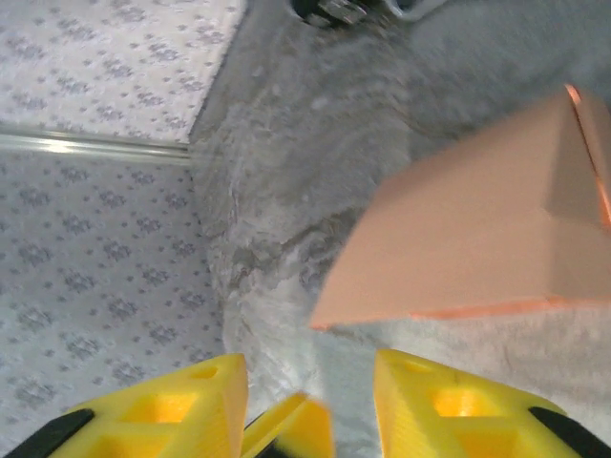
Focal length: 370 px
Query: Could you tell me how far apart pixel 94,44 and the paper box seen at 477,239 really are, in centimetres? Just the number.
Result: 67.9
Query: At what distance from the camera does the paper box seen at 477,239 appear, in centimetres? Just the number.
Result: 16.2
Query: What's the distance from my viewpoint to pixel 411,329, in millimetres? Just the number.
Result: 336
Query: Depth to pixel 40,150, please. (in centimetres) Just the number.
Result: 72.9
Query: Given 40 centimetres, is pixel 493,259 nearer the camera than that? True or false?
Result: True
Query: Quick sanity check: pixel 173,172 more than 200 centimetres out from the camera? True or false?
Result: False
